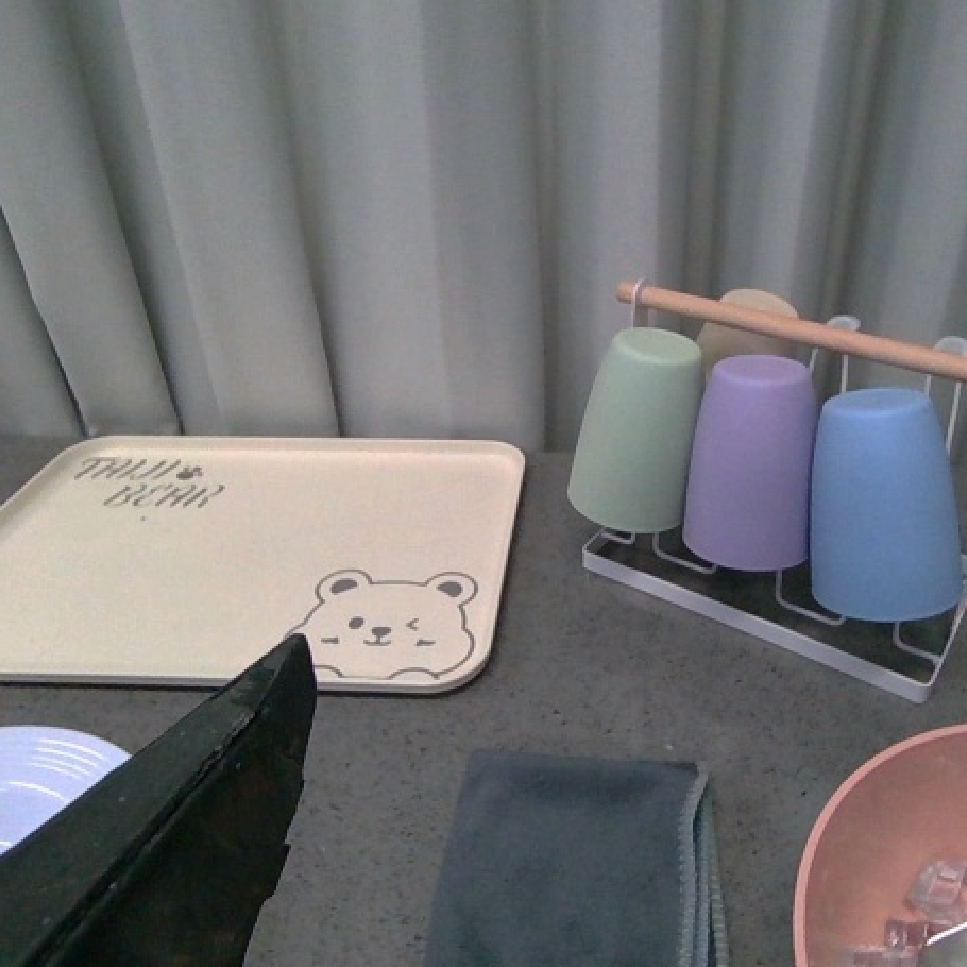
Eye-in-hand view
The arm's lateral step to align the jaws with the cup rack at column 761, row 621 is 10.2 cm to the right.
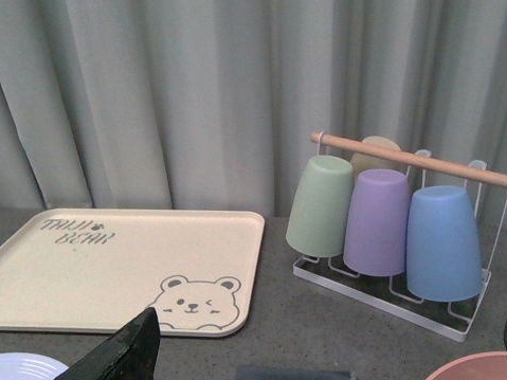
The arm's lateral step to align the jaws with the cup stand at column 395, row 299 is 12.1 cm to the right.
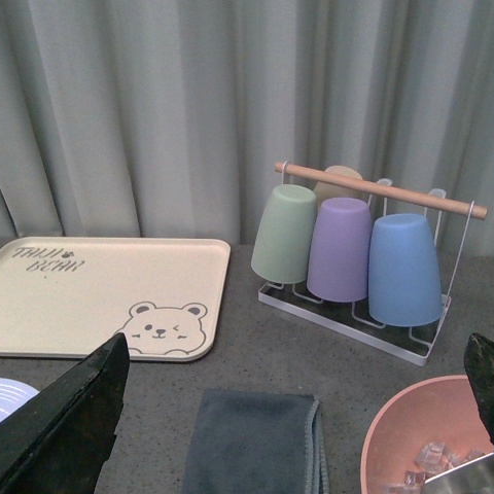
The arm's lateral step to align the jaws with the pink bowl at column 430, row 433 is 13.5 cm to the right.
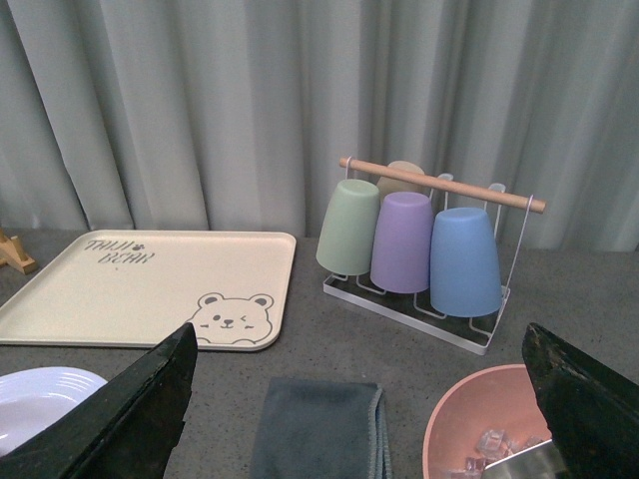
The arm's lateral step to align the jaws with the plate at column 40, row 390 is 28.4 cm to the left.
